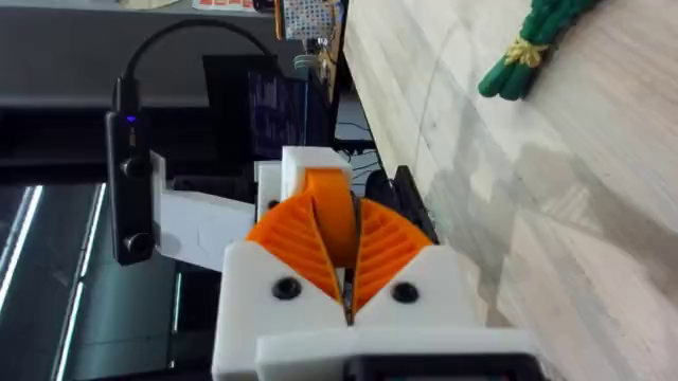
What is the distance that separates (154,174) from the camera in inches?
12.13

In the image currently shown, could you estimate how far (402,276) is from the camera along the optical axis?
0.12 m

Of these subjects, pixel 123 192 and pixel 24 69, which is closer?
pixel 123 192

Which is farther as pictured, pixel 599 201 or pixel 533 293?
pixel 533 293

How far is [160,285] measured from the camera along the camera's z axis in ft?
13.40

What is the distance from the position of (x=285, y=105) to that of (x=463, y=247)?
0.93m

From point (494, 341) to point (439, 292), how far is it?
0.02 m

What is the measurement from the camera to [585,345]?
0.23m

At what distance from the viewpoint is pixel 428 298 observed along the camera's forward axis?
0.360 ft

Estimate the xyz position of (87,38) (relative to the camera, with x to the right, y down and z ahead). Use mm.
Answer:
(-1865, -1063, 2812)

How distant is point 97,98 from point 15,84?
532mm

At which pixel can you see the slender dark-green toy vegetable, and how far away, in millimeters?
(530, 42), 242 millimeters

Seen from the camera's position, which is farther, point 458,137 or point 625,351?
point 458,137

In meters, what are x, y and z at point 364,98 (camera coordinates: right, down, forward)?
(0.037, -0.150, 0.676)

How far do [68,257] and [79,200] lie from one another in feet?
2.25

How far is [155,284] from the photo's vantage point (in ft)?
13.39

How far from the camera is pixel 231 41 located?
297.6cm

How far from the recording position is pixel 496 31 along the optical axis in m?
0.30
